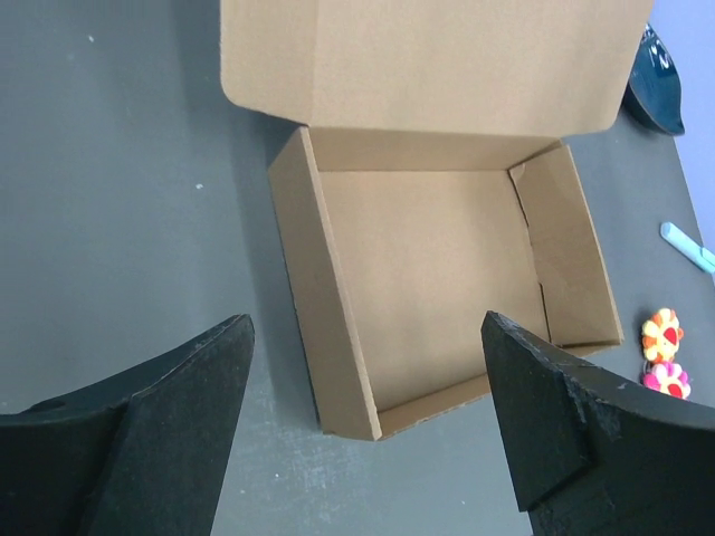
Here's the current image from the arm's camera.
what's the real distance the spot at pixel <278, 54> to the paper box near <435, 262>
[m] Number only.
0.201
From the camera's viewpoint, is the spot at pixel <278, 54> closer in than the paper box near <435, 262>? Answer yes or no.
Yes
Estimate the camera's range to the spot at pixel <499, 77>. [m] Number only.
0.317
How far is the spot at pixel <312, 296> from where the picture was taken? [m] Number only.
0.266
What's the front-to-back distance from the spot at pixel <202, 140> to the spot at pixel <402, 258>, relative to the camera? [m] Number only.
0.060
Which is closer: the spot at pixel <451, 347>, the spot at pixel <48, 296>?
spot at pixel <48, 296>
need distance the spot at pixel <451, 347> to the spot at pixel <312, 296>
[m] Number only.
0.139
